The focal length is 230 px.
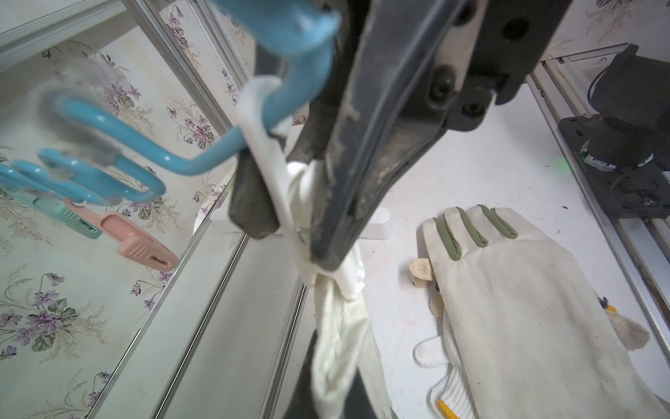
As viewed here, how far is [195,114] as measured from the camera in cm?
61.6

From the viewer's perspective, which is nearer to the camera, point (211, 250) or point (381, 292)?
point (381, 292)

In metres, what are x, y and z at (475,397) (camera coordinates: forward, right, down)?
(0.230, 0.142, 0.176)

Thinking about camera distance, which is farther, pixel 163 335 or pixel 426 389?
pixel 163 335

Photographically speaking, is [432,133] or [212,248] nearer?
[432,133]

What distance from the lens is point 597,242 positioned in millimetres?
299

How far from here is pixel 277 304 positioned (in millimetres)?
386

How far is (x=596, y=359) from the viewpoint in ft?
0.677

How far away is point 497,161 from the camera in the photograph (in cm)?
42.1

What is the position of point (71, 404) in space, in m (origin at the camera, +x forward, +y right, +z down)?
(0.379, -0.420, 0.300)

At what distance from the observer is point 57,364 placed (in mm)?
371

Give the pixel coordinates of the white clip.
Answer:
(264, 137)

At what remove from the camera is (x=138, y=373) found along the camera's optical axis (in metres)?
0.390

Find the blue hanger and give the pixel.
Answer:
(203, 161)

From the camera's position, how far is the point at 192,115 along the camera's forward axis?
608 millimetres

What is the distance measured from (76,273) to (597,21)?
1094 mm

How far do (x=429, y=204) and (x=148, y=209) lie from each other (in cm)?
57.7

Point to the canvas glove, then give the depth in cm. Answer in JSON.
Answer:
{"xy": [337, 338], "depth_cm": 8.0}

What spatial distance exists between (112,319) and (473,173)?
70.8 cm
